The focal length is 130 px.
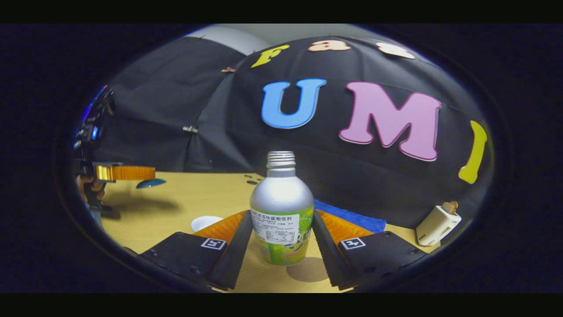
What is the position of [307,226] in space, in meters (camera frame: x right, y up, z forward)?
(0.026, -0.064, 0.119)

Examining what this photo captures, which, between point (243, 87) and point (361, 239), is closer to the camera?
point (361, 239)

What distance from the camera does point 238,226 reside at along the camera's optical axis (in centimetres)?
10.7

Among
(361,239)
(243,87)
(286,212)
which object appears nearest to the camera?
(361,239)

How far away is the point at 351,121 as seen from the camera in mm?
382

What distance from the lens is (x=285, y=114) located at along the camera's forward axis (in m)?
0.524

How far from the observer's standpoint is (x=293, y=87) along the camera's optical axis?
1.556ft

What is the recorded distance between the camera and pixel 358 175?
39.9 centimetres

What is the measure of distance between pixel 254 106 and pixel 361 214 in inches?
29.71

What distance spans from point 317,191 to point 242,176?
0.355 m

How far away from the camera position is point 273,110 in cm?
54.9

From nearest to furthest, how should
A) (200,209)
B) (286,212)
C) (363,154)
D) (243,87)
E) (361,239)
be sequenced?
1. (361,239)
2. (286,212)
3. (200,209)
4. (363,154)
5. (243,87)

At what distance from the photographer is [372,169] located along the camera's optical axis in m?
0.366

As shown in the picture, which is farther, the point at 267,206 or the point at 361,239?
the point at 267,206

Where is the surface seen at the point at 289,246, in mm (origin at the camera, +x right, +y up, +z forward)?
(7, -89, 111)

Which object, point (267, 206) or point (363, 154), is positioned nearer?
point (267, 206)

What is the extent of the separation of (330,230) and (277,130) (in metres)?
0.533

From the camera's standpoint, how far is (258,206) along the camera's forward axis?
0.379ft

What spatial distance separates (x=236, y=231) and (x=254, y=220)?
1.09 inches

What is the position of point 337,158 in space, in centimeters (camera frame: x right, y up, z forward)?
(19.4, 4.3, 43.8)

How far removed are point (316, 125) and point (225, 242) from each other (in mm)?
485

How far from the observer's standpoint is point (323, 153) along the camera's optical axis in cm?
46.6

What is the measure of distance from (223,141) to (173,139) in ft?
1.236
